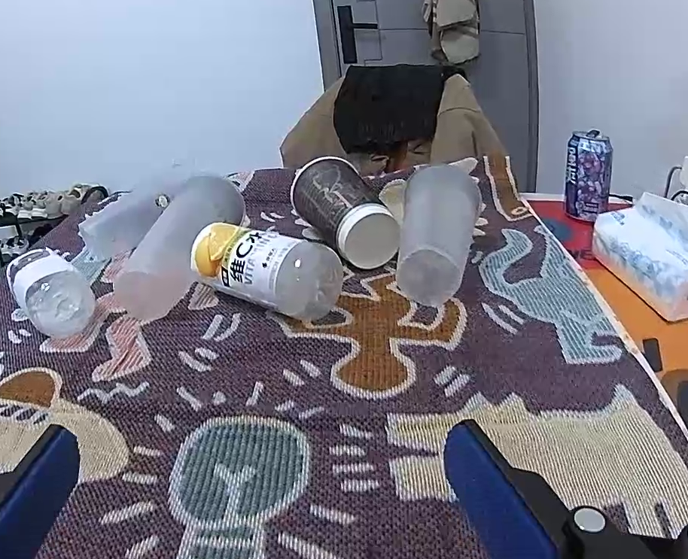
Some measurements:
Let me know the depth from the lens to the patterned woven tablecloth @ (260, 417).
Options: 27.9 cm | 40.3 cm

27.9 cm

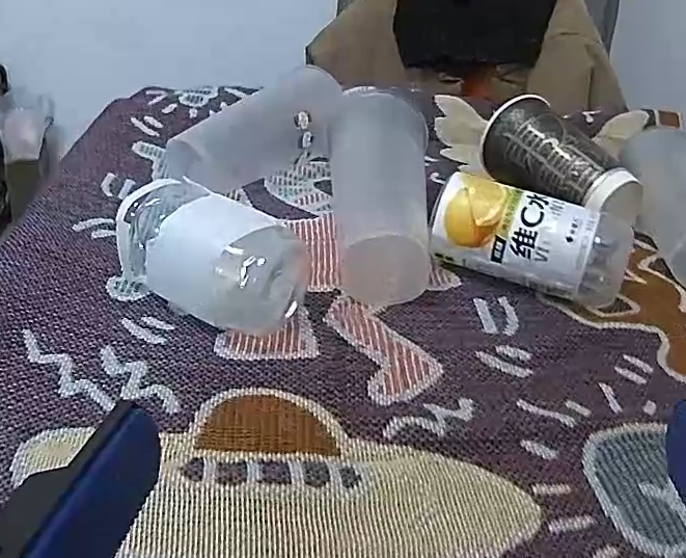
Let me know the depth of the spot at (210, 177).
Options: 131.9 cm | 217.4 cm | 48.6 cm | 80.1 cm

48.6 cm

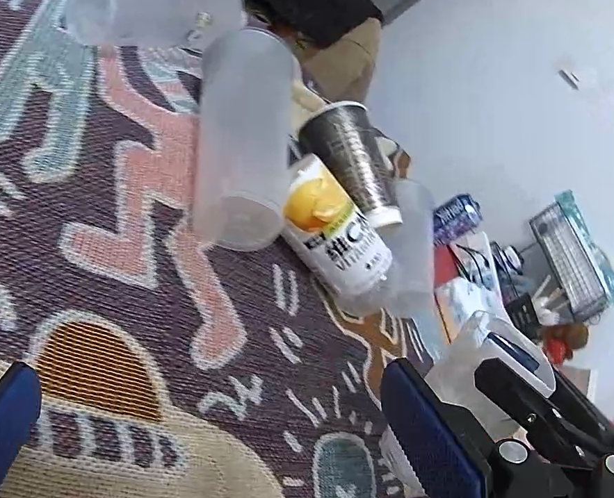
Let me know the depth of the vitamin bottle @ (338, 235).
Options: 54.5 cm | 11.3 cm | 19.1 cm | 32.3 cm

32.3 cm

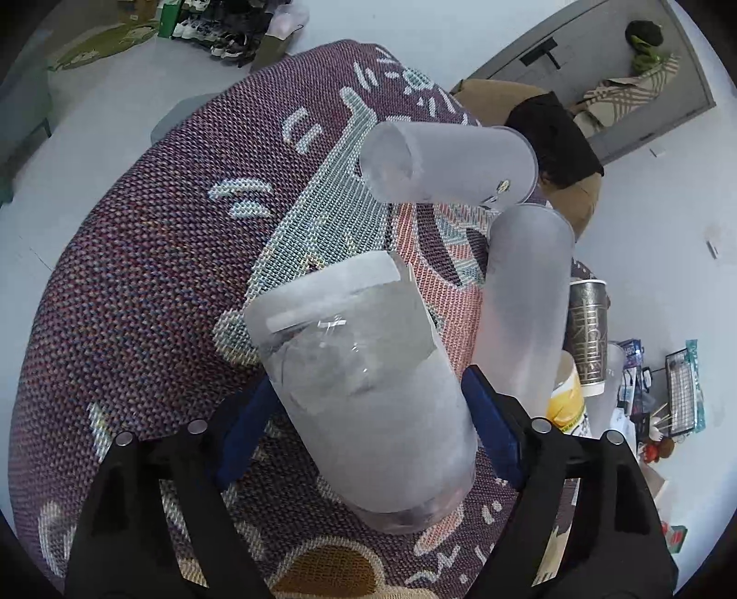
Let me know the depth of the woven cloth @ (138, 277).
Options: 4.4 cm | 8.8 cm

8.8 cm

